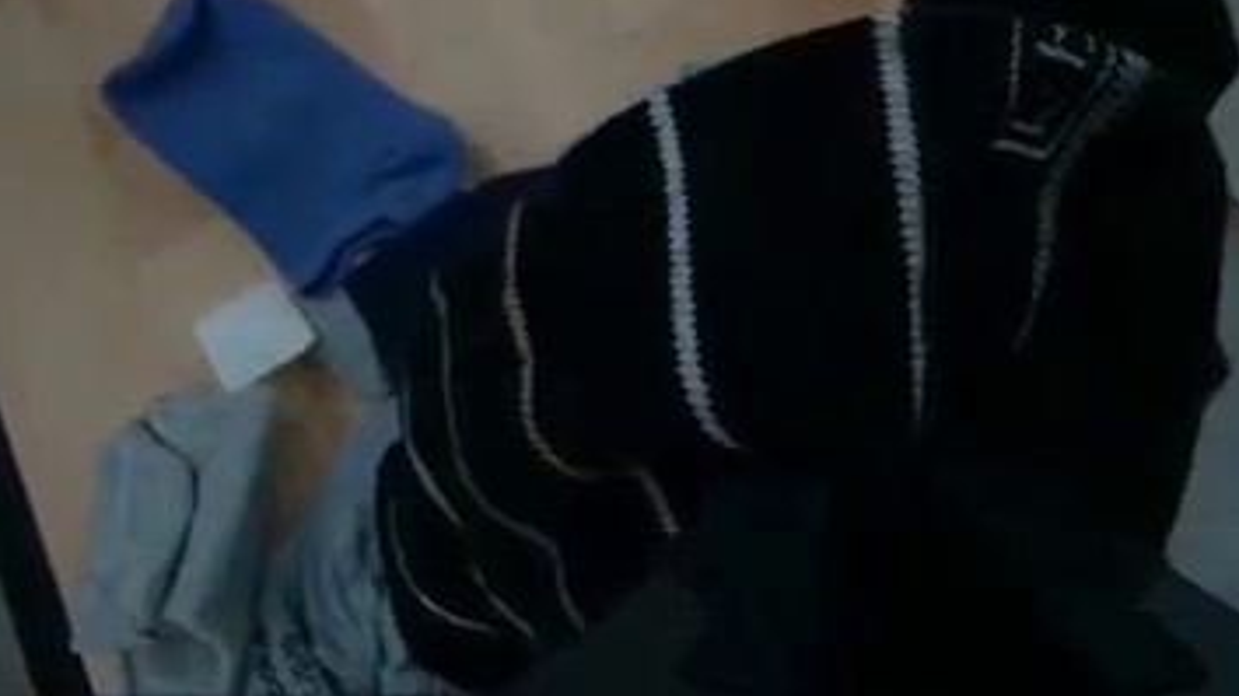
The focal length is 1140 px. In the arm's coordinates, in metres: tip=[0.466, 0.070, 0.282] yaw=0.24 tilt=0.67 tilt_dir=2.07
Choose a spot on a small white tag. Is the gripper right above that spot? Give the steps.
Small white tag: at (250, 334)
Spot straight below the gripper: (868, 463)
Offset right in the image ~ -0.259 m
Offset up in the image ~ 0.083 m
Image right, in the arm's axes = (cos(yaw), sin(yaw)) = (cos(0.24), sin(0.24)) = (0.971, 0.238)
Image up, in the arm's axes = (-sin(yaw), cos(yaw)) = (-0.238, 0.971)
Move = offset right * image right + offset up * image up = -0.259 * (0.971, 0.238) + 0.083 * (-0.238, 0.971) = (-0.271, 0.019) m
Goal = tip + move = (0.466, 0.070) + (-0.271, 0.019) = (0.195, 0.089) m
Distance to move = sqrt((-0.271)**2 + 0.019**2) = 0.272 m
Lined up (within 0.02 m)? 0.272 >= 0.02, so no
